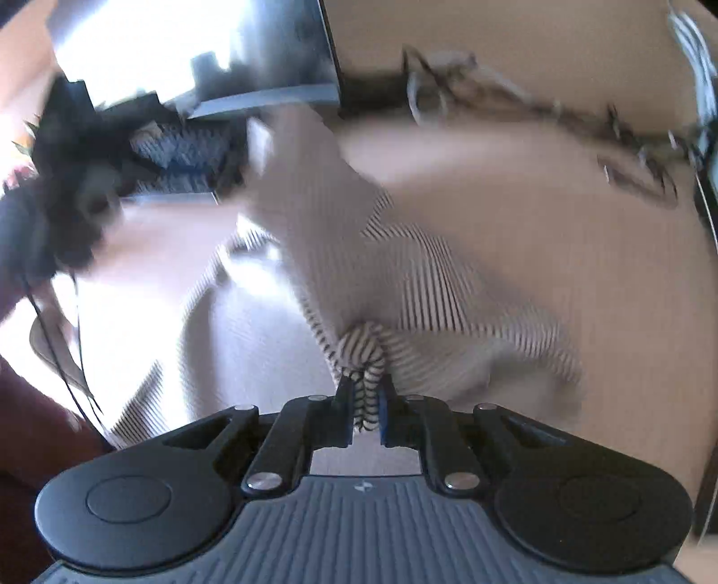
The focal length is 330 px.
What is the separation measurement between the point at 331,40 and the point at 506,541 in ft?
1.03

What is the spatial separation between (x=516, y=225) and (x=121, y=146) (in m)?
0.32

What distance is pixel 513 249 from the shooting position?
0.24m

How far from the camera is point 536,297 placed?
212 millimetres

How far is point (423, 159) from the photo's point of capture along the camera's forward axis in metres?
0.32

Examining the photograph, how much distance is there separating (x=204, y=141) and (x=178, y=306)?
25.7 centimetres

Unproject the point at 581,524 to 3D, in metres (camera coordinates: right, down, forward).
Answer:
(0.038, 0.037, 0.040)

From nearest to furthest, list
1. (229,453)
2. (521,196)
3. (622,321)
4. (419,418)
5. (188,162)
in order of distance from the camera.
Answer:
(229,453), (419,418), (622,321), (521,196), (188,162)

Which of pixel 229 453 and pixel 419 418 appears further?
pixel 419 418

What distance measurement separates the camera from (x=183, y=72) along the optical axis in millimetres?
299

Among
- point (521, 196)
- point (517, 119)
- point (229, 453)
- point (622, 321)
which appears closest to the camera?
point (229, 453)

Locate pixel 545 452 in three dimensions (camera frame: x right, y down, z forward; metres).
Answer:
(0.040, 0.031, 0.061)

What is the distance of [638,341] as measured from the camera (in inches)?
6.83

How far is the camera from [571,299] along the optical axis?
20.4 centimetres

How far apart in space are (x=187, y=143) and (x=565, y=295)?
1.689ft

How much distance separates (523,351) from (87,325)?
1.608 feet

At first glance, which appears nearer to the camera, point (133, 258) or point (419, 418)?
point (419, 418)

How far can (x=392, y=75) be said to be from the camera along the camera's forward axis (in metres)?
0.37

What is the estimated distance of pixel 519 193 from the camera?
266 mm

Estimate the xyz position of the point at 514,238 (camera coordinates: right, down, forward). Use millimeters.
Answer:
(120, -56, 243)

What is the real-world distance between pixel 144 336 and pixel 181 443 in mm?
295

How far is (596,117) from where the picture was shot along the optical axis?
27.9cm

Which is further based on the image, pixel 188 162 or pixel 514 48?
pixel 188 162
